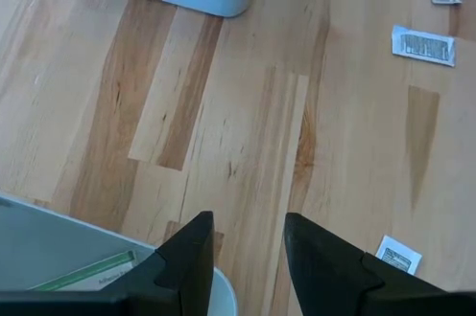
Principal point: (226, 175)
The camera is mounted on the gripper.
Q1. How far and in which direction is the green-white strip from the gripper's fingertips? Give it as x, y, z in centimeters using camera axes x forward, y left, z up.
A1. (11.1, 8.2, -4.0)

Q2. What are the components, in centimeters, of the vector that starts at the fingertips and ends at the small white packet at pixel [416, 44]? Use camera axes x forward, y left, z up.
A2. (19.1, -17.7, 14.8)

